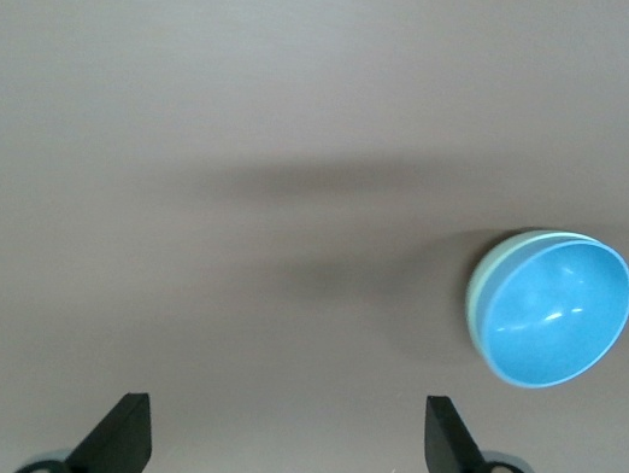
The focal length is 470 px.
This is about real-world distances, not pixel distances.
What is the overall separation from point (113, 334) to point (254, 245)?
15.9 cm

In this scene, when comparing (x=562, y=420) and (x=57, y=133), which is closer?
(x=57, y=133)

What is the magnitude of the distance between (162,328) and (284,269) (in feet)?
0.421

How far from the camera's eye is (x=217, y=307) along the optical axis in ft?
1.420

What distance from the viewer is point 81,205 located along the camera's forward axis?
396mm

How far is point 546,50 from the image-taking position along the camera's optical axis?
37.4 centimetres

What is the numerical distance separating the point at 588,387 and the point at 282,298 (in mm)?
336

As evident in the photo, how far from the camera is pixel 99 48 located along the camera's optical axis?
14.12 inches

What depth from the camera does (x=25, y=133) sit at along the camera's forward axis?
1.231 feet

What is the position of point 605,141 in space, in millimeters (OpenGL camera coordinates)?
(254, 83, -401)

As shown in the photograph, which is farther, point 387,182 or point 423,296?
point 423,296

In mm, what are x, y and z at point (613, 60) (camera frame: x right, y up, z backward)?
(249, 146, -380)

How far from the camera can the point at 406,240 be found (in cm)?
42.2

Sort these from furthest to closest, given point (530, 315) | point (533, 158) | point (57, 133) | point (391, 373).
1. point (391, 373)
2. point (530, 315)
3. point (533, 158)
4. point (57, 133)

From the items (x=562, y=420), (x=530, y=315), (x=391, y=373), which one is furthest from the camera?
(x=562, y=420)

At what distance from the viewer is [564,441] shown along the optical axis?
1.654ft

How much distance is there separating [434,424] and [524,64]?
0.340 meters

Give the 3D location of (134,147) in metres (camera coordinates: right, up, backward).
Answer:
(-0.148, 0.073, -0.384)

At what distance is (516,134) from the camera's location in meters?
0.396

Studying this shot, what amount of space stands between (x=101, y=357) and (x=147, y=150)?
20.4 centimetres

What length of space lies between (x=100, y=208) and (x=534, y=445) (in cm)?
50.2

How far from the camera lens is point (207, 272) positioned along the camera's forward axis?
421 mm

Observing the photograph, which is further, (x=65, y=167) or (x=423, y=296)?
(x=423, y=296)
